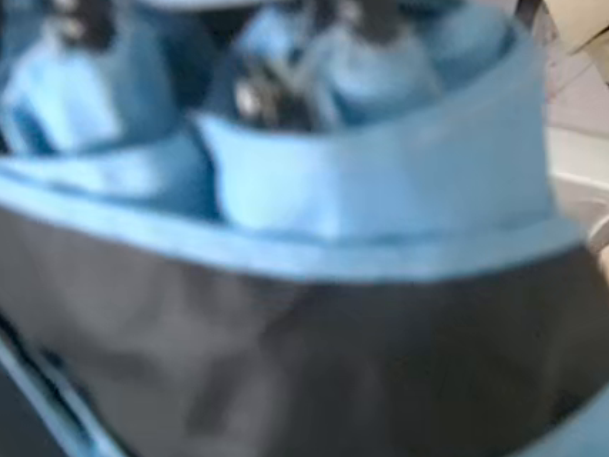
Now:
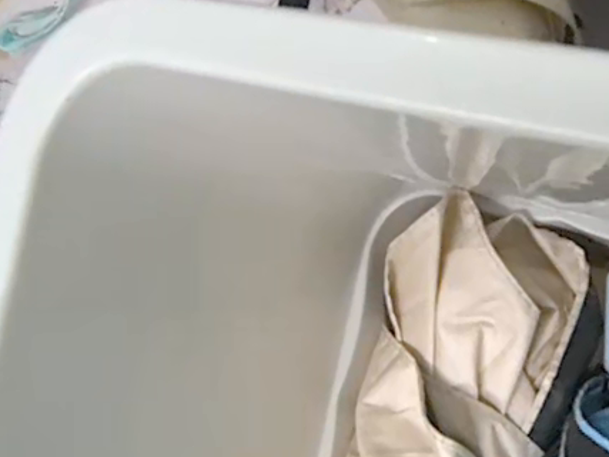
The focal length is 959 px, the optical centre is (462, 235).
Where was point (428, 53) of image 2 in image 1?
out of view
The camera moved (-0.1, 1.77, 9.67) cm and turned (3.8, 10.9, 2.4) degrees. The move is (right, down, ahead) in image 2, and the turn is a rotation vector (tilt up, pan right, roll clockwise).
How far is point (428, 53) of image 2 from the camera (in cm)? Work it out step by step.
Match in image 1: out of view, so can't triangulate
Depth ~ 13.4 cm
